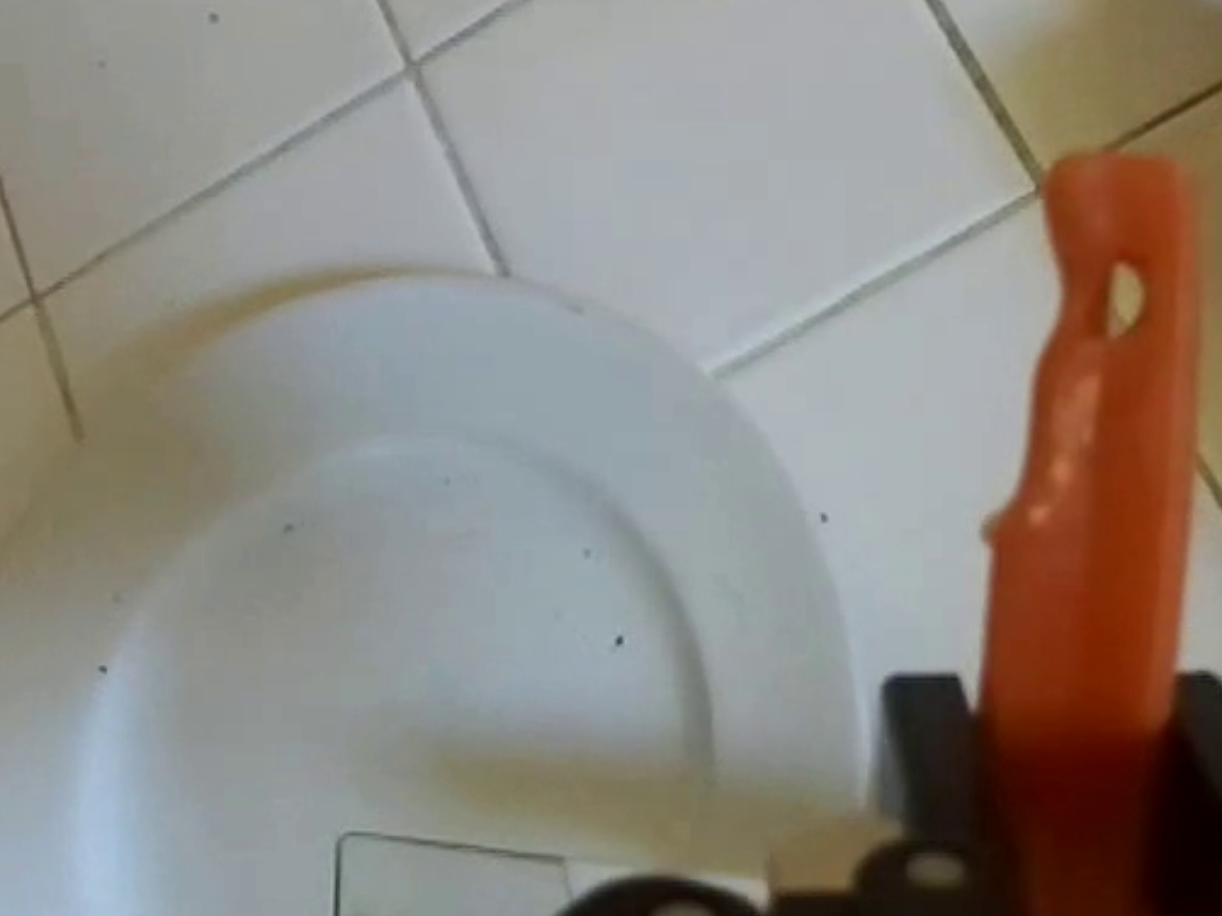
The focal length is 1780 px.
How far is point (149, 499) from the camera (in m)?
0.398
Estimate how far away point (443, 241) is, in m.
0.412
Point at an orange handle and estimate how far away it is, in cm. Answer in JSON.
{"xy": [1101, 387], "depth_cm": 15.8}
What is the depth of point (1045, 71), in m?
0.374
